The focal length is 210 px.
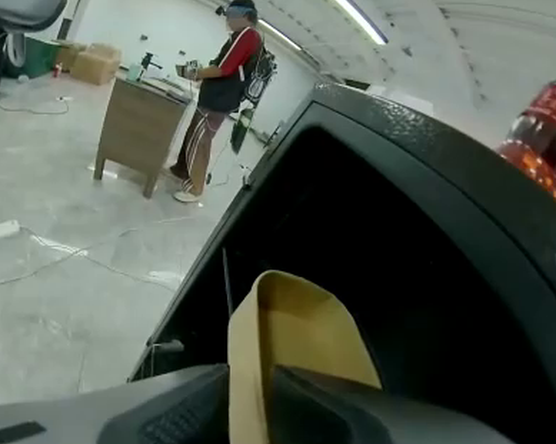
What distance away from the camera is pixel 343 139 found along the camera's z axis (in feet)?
0.431

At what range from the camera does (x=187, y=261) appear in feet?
4.233

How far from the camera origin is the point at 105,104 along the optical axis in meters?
2.524

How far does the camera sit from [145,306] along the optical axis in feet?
2.900

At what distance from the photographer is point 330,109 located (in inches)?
5.94

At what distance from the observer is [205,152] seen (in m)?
1.692

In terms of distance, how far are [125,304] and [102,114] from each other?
2821 millimetres

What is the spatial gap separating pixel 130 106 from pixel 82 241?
2.838 ft

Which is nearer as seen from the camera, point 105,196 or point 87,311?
point 87,311

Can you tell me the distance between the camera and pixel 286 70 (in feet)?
16.410

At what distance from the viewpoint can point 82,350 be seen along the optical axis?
1.815 feet

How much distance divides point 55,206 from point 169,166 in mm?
1184

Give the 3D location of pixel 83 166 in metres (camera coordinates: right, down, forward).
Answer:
(-1.539, -0.522, 1.346)

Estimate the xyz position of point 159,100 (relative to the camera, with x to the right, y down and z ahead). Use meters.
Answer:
(-0.679, -0.757, 1.124)

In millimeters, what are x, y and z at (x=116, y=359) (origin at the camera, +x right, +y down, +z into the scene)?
(-657, 548, 619)

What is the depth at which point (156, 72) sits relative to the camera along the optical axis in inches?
52.43

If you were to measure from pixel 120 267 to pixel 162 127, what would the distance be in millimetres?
897

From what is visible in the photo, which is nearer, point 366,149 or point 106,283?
point 366,149

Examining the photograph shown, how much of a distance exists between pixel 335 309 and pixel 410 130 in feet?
0.502

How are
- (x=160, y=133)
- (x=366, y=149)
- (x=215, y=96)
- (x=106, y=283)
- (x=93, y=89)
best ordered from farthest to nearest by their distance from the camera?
(x=93, y=89) → (x=215, y=96) → (x=160, y=133) → (x=106, y=283) → (x=366, y=149)

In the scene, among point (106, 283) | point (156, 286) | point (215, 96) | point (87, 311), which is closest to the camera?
point (87, 311)

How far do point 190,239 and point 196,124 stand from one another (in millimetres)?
903

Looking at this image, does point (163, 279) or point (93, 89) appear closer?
point (163, 279)
